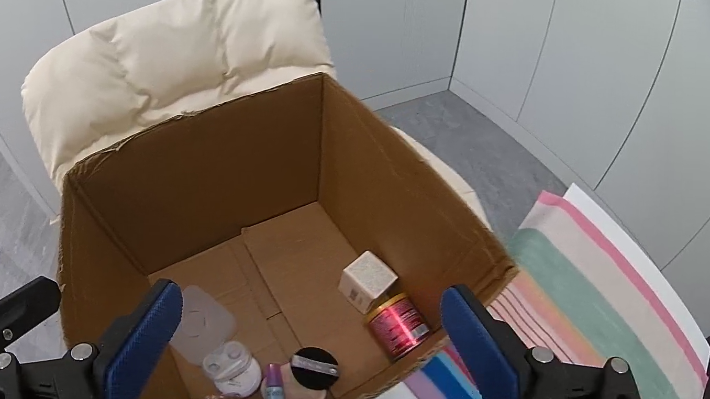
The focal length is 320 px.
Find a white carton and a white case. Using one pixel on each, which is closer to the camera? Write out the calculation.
White carton: pixel (368, 280), depth ≈ 35.2 cm
White case: pixel (228, 368), depth ≈ 30.5 cm
Depths: 30.5 < 35.2
Closer to the camera: white case
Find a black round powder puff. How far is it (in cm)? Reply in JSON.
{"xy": [314, 367], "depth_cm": 31.1}
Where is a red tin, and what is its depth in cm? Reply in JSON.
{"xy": [397, 324], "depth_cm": 31.9}
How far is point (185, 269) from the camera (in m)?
0.416
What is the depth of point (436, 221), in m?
0.261
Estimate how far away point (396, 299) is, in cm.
33.5
